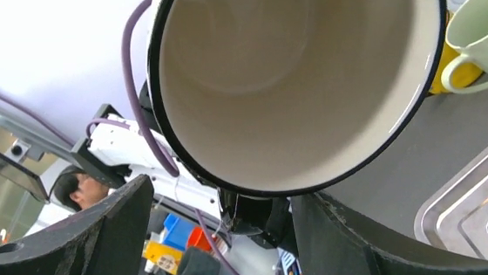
(1) How far in the gripper's pointing direction does the mug at (x=478, y=27) lie beyond the fingertips (centimeters)? Leave out the unit.
Solution: 27.6
(2) Can you confirm the mug at (x=478, y=27) lies to the right of the end effector?
Solution: yes
